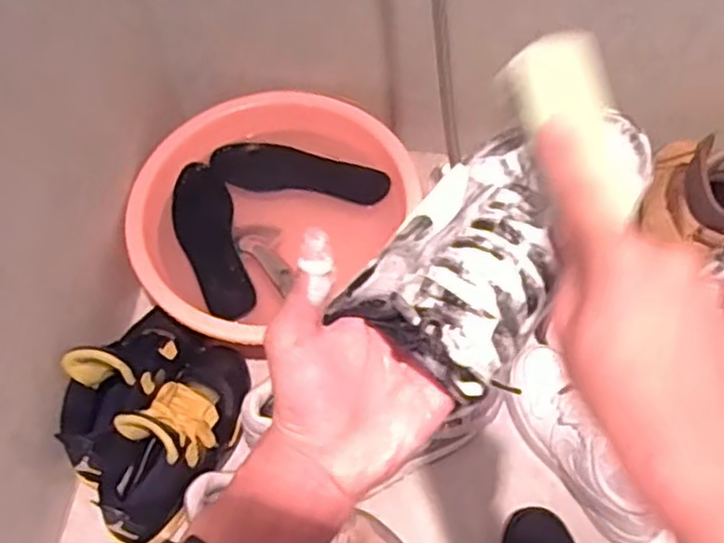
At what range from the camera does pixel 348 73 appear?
1012 mm

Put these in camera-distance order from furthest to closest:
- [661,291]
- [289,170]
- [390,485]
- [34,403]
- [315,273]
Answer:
[289,170]
[390,485]
[34,403]
[315,273]
[661,291]

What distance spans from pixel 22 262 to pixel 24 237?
0.079 ft

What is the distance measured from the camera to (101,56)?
867 mm

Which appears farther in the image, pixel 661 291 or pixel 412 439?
pixel 412 439

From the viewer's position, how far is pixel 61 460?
32.79 inches

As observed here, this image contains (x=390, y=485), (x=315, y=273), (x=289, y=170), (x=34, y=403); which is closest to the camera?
(x=315, y=273)

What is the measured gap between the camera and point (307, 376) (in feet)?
1.177

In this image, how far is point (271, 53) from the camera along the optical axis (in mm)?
1011

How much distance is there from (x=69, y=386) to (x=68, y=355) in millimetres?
40

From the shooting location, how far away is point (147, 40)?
96.8cm

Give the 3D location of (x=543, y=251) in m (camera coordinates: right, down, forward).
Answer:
(0.098, -0.010, 0.392)

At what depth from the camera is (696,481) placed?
274 mm

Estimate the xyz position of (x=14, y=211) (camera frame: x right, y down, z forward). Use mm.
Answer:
(-335, -56, 710)

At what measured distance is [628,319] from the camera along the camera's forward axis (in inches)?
12.39

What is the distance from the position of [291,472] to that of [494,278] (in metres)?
0.147

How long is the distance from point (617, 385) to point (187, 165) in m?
0.803

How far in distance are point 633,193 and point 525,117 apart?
0.263 feet

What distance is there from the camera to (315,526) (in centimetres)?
34.7

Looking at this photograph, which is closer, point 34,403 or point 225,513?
point 225,513

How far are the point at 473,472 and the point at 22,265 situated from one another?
1.836 ft

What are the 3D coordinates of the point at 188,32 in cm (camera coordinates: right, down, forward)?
(-23.3, -32.0, 100.4)
